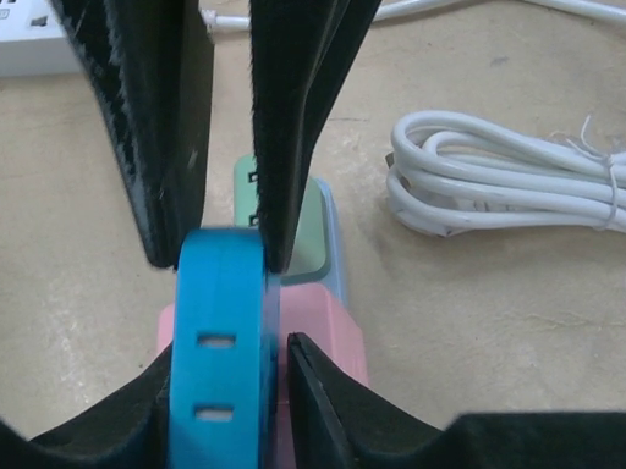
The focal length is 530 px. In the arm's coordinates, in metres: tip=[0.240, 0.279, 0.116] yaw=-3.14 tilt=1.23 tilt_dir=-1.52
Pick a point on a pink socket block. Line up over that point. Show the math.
Pink socket block: at (314, 315)
Spot straight below the gripper: (276, 395)
Error right in the image ≈ 0.020 m
Error up in the image ≈ 0.010 m
Image right, in the arm's axes = (cos(yaw), sin(yaw)) = (cos(-3.14), sin(-3.14)) = (-1.000, -0.002)
Image up, in the arm's axes = (-sin(yaw), cos(yaw)) = (0.002, -1.000)
Move = error right × image right + error up × image up = 0.020 × (-1.000, -0.002) + 0.010 × (0.002, -1.000) = (-0.020, -0.010) m
New position = tip + move = (0.240, 0.279) + (-0.020, -0.010) = (0.220, 0.269) m
Length of the move = √((-0.020)² + (-0.010)²) = 0.022 m
Lined up before moving (within 0.02 m)? 0.022 ≥ 0.02, so no
